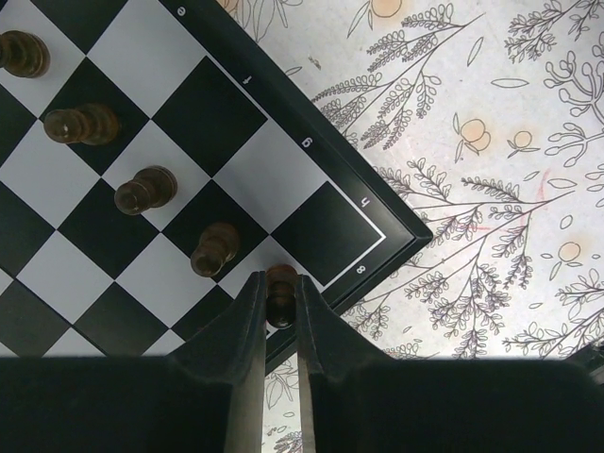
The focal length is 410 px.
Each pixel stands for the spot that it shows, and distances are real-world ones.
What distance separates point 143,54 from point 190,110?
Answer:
2.5 cm.
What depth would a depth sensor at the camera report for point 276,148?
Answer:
15.2 cm.
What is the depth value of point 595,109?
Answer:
16.1 cm.
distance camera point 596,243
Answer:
17.6 cm.
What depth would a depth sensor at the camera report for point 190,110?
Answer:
14.9 cm.
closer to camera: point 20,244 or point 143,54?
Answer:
Point 143,54.
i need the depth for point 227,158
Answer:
15.4 cm.
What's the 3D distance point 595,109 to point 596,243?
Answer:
5.6 cm.
